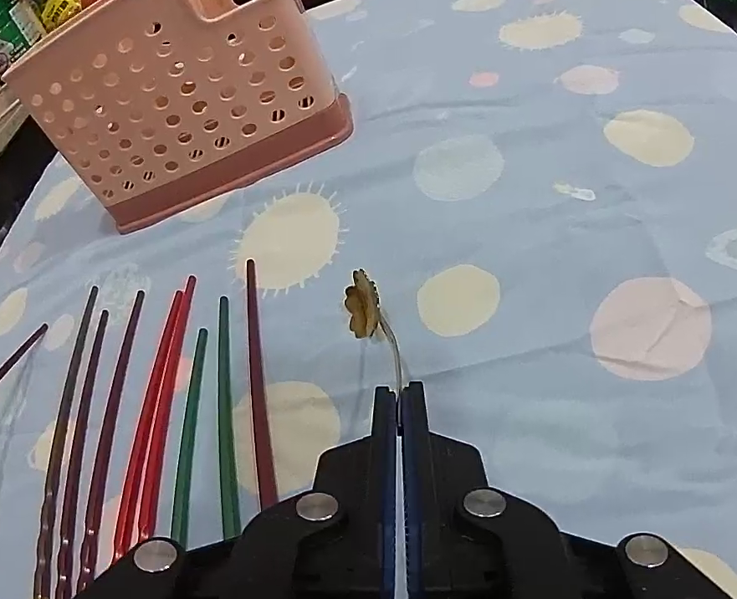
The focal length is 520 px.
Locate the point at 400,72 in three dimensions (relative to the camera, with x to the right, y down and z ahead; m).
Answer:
(0.021, -0.161, 0.343)

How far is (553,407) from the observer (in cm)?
17.3

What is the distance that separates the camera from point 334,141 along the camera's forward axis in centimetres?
30.6

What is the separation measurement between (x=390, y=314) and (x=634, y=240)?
0.111 meters

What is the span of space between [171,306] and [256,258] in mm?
55

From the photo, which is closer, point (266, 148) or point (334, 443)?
point (334, 443)

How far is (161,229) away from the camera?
0.323m

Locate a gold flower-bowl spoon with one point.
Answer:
[364, 305]

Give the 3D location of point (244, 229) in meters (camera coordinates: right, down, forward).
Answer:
(-0.071, -0.040, 0.291)

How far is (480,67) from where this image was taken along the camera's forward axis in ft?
1.036

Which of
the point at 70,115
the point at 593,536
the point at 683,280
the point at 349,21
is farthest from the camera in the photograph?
the point at 349,21

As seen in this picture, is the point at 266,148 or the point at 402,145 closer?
the point at 402,145

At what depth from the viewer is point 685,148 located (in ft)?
0.717

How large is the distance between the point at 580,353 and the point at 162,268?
24.0cm

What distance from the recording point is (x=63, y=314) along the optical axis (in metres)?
0.315

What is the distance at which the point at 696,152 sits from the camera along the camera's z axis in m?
0.215

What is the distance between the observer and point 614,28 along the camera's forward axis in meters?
0.303

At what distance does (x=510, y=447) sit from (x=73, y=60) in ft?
0.972
